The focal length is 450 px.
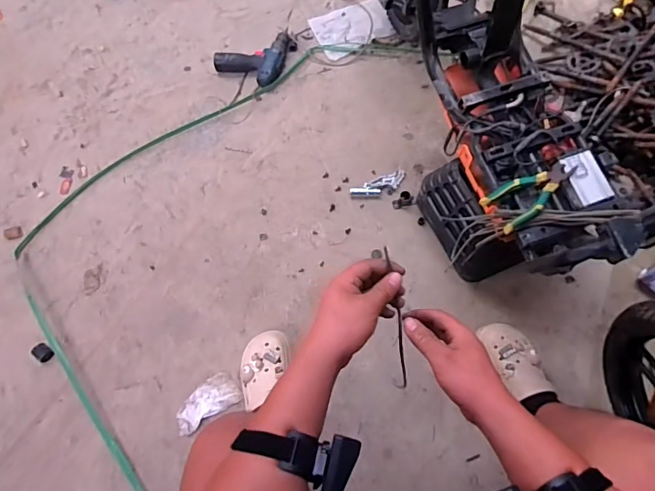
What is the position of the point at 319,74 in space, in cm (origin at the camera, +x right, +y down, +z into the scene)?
(-2.5, -51.2, 135.8)

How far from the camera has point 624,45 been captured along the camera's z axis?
1273mm

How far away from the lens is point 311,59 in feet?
4.530

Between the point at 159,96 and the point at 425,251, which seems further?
the point at 159,96

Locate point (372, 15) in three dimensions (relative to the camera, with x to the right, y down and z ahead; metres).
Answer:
(0.139, -0.716, 1.415)

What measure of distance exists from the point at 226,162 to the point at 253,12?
0.572 m

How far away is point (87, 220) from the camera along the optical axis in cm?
119.5

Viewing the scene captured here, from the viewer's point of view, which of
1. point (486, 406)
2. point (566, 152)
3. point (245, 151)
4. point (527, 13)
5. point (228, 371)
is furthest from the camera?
point (527, 13)

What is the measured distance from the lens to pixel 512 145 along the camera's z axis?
896 mm

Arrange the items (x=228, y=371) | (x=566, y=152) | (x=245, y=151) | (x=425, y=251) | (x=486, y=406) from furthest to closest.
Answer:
1. (x=245, y=151)
2. (x=425, y=251)
3. (x=228, y=371)
4. (x=566, y=152)
5. (x=486, y=406)

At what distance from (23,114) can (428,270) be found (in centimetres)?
125.7

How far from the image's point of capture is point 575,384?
101.5cm

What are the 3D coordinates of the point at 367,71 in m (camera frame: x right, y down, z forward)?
(0.120, -0.524, 1.365)

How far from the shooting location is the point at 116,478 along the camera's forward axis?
95.8cm

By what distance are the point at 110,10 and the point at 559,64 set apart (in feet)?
4.617

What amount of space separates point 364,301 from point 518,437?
0.200 metres

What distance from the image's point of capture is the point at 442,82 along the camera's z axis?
0.981 m

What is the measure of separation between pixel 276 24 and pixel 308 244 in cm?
76.1

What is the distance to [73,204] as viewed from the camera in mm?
1218

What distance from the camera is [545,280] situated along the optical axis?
1093 millimetres

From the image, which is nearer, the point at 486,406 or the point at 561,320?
the point at 486,406

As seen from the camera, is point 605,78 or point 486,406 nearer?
point 486,406

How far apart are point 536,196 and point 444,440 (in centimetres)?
54.8
